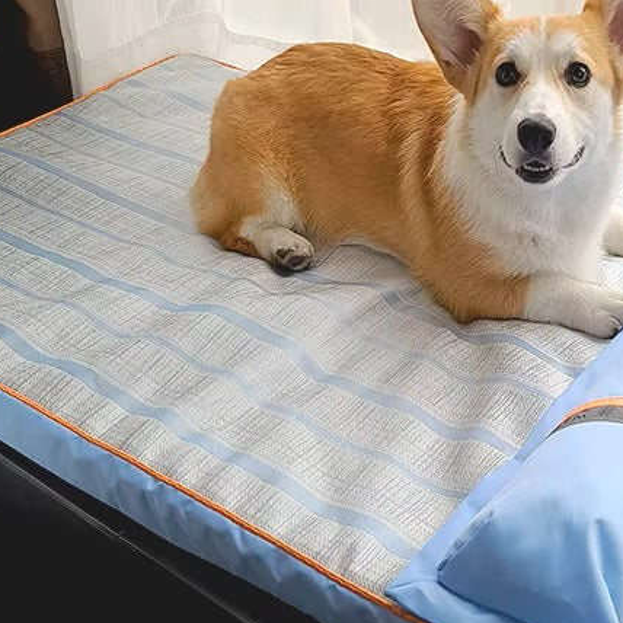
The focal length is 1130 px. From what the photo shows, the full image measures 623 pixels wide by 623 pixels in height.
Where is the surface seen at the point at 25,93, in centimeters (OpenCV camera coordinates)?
(-59, -45, 236)

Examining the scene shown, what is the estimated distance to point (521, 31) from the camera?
1.24 meters

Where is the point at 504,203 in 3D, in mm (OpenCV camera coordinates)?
(231, -130, 1342)

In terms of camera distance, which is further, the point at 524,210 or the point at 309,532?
the point at 524,210

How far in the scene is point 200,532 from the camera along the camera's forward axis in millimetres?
1150

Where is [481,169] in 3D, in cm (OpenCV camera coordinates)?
(20, -17, 134)

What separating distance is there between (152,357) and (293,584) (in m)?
0.42

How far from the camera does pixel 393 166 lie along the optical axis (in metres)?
1.48

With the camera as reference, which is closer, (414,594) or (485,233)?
(414,594)

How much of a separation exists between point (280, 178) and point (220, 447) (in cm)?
47

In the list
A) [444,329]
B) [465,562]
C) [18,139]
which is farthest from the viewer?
[18,139]

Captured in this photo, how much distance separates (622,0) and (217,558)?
76cm

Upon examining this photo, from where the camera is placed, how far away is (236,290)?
1503 mm

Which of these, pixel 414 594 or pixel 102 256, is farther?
pixel 102 256

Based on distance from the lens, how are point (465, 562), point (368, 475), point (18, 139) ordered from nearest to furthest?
point (465, 562) → point (368, 475) → point (18, 139)

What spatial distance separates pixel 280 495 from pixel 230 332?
0.32 meters

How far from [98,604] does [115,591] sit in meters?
0.05

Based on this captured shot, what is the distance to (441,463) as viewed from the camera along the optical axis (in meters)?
1.19

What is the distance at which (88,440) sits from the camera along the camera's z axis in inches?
50.1

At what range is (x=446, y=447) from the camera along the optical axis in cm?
121

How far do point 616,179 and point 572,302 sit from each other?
16 cm

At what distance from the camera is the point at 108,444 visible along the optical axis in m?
1.26

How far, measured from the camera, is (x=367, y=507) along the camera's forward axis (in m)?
1.14
